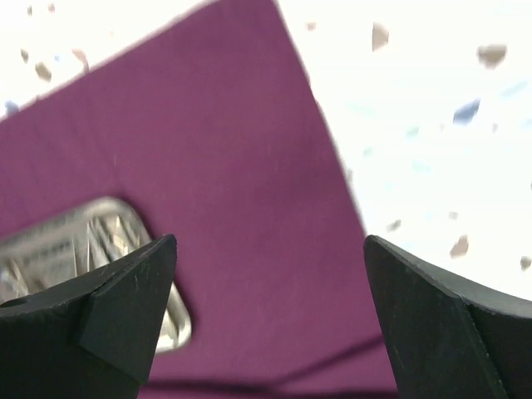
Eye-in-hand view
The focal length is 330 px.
**Question:** How far would my fingertips travel in a straight line to get to the purple cloth seen at column 198, row 128?
**Answer:** Approximately 6.0 inches.

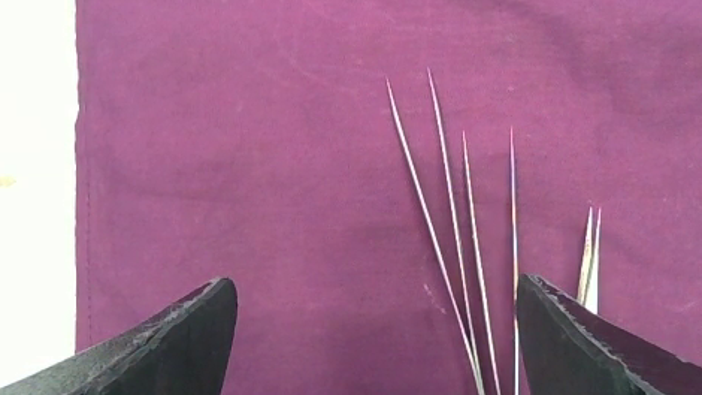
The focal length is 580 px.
**Question:** How far would my fingertips travel in a straight line to get to the cloth seen at column 645, row 0?
**Answer:** Approximately 5.9 inches.

